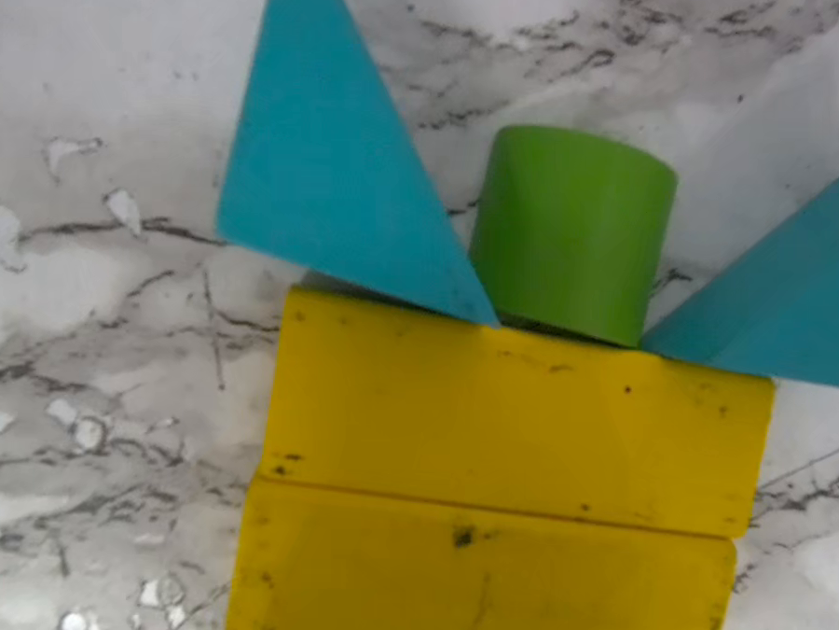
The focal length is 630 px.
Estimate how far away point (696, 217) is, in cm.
12.7
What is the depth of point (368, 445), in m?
0.102
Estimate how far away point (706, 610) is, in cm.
11.8
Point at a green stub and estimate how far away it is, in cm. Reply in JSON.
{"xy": [569, 240], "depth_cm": 10.5}
